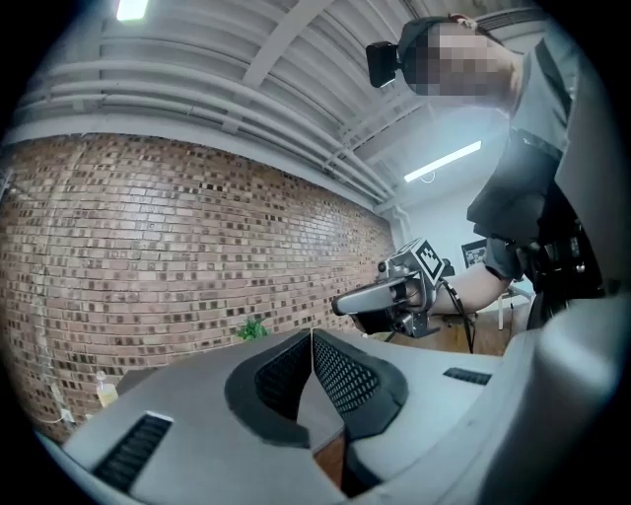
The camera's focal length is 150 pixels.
How far is the spot at pixel (344, 219) from me, looking through this camera, in meters? No need to be exact.
2.0 metres
how far away is the spot at pixel (283, 208) from the camera in this shot
Use meters. No need to be exact.
1.3 metres
Tell me how far into the scene the spot at pixel (209, 129) sits, measured from the camera. Use meters. No need to be exact.
1.0 metres
Determine the distance from the spot at pixel (308, 282) to the spot at pixel (209, 129). Use meters. No need to be exact.
1.7 metres
does the spot at pixel (356, 242) exceed 4 metres in distance from the camera
no
Give me the range from the camera to the spot at pixel (229, 161). Use meters. No need to be exact.
1.1 metres
What's the depth to the spot at pixel (285, 289), in meters? No need to be exact.
1.2 metres
